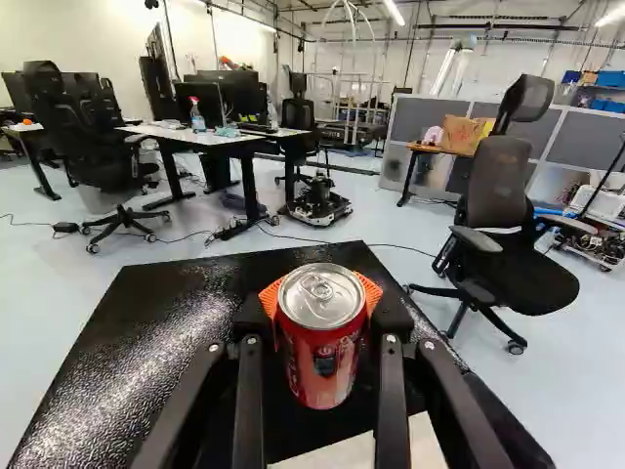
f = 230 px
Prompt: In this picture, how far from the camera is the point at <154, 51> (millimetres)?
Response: 3113

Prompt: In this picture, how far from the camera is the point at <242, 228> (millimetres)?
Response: 2102

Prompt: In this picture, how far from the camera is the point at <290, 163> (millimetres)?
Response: 2369

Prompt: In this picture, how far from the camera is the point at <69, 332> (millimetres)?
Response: 1128

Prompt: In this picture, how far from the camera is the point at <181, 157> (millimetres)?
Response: 4297

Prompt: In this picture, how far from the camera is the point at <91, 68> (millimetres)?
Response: 4130

